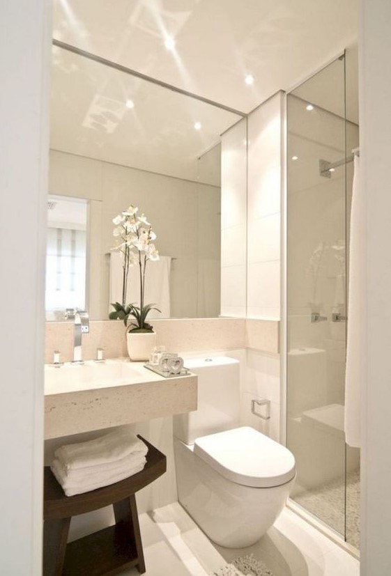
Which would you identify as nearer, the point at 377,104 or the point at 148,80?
the point at 377,104

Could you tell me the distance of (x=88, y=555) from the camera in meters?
1.37

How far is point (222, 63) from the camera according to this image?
1687 mm

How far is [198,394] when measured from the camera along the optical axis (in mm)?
1716

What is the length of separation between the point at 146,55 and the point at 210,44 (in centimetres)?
34

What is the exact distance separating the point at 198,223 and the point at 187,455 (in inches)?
55.5

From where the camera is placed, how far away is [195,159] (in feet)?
6.98

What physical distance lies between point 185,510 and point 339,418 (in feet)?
3.36

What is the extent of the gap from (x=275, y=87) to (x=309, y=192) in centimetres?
66

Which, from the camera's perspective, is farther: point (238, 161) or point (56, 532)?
point (238, 161)

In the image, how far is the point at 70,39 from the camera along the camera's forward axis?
152 cm

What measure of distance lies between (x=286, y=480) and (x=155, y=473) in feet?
1.85

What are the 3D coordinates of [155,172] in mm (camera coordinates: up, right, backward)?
(712, -249, -1938)

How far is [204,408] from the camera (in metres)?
1.73

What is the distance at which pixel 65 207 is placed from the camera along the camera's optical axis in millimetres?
1649

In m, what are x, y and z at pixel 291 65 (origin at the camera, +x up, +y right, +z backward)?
(1.21, 0.52, -1.71)

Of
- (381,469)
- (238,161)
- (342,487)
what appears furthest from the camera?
(238,161)

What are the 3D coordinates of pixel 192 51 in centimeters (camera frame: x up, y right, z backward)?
(121, -1, -160)

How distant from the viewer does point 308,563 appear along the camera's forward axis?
146 centimetres

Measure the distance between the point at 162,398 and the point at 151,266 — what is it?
0.86 meters

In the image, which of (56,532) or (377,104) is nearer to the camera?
(377,104)

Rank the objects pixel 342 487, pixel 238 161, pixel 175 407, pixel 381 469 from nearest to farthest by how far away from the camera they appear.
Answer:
1. pixel 381 469
2. pixel 175 407
3. pixel 342 487
4. pixel 238 161

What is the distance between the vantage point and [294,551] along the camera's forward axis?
1526 mm
